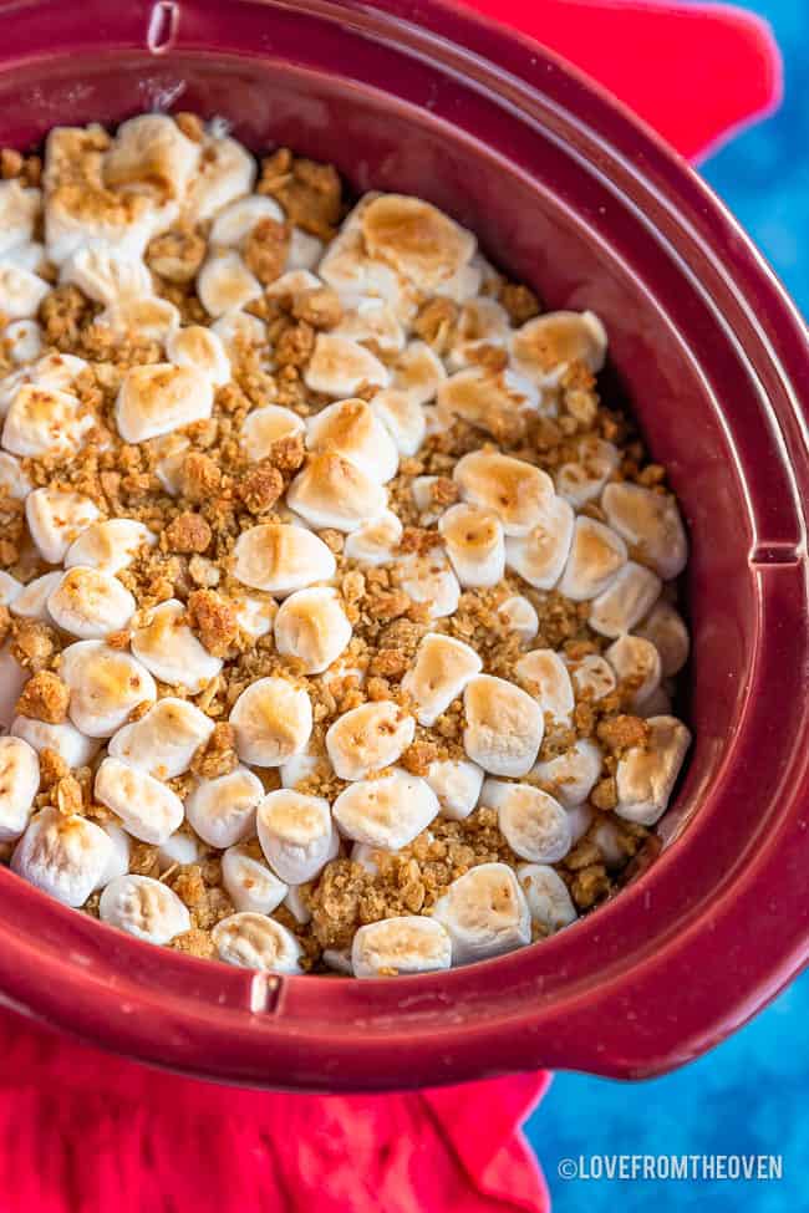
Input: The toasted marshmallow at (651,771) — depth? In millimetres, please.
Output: 366
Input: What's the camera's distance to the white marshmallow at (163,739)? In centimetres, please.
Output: 35.3
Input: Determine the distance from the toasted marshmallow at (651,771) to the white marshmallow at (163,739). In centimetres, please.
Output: 7.9
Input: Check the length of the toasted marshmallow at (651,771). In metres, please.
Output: 0.018
